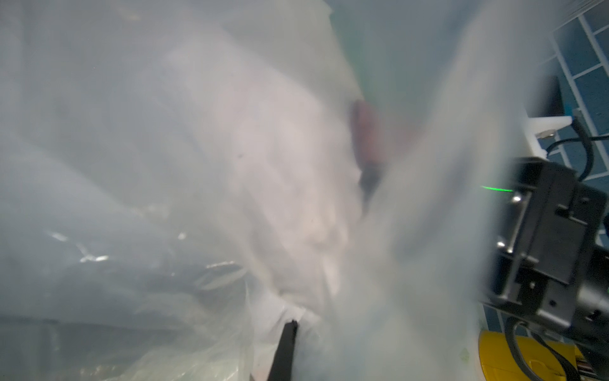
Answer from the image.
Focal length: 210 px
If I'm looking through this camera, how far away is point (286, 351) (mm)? 72 mm.
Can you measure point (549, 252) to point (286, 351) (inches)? 4.7 in.
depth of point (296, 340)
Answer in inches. 3.1 in.
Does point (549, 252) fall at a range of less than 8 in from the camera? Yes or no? Yes.
